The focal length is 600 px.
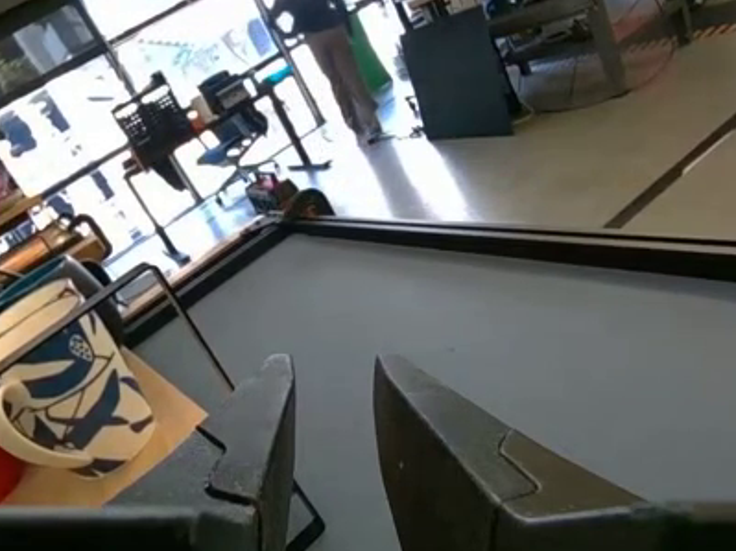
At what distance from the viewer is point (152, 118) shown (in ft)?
11.427

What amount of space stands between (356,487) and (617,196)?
2.103m

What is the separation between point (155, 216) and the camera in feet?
11.919

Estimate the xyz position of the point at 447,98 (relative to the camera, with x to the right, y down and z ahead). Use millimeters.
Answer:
(427, -981, 3424)

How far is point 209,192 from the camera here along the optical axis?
367.8 centimetres

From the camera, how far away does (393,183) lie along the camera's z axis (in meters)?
3.373

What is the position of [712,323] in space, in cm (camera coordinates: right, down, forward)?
(18.6, 2.6, 35.1)

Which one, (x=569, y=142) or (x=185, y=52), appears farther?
(x=185, y=52)

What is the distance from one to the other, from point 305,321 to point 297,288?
8.2 cm

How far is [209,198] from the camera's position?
3.668 metres

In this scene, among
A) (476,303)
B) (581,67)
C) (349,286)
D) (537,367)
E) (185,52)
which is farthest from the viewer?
(185,52)

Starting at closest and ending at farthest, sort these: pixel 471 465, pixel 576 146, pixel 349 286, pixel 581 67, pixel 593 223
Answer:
pixel 471 465
pixel 349 286
pixel 593 223
pixel 576 146
pixel 581 67

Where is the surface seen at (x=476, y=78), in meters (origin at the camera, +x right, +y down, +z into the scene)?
(0.558, -1.034, 3.255)

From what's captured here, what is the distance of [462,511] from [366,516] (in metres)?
0.275

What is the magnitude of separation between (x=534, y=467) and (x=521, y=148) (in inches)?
121.18

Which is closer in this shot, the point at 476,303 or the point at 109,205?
the point at 476,303

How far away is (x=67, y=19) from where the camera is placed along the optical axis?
361.9 cm

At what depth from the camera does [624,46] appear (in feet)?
10.624

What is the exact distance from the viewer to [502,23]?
3.218m

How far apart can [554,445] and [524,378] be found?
0.058 meters

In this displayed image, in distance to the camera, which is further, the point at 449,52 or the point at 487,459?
the point at 449,52

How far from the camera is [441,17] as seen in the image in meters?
3.447

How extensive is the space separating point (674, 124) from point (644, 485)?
2.569 metres
